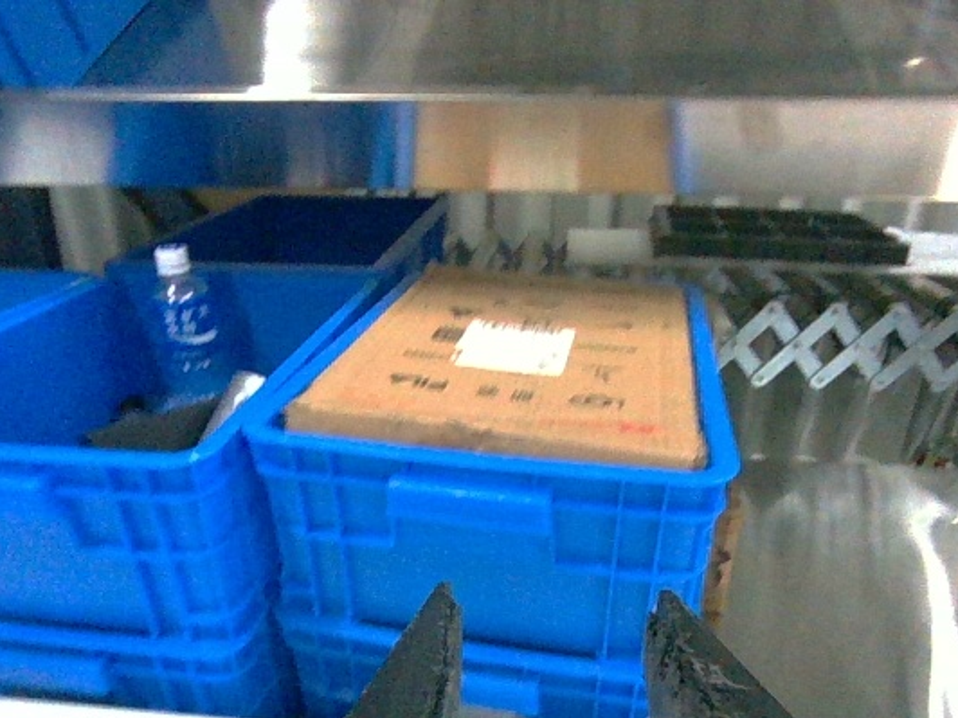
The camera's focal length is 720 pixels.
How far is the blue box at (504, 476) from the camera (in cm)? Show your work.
Actual size ≈ 30.0 cm
Edges: (264, 479), (736, 474)
Size in the image = √((736 − 264)² + (479 − 474)²) = 472 px
Depth = focal length × actual size ÷ size in the image = 720 × 30.0 ÷ 472 = 45.8 cm
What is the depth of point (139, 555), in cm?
47.2
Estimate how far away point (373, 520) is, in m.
0.479
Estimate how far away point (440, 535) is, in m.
0.473
